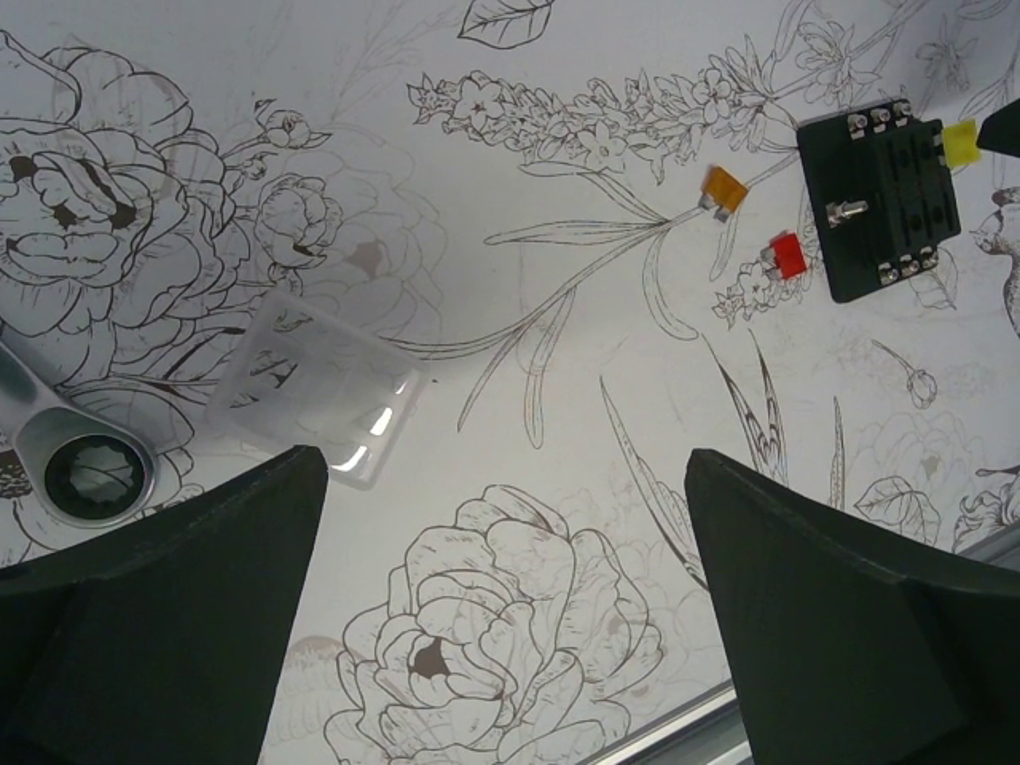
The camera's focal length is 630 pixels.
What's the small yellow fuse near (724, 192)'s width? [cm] 1.8 cm
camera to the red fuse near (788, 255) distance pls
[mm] 287 mm
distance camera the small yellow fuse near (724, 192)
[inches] 10.8 in
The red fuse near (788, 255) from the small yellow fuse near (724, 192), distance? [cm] 4.4 cm
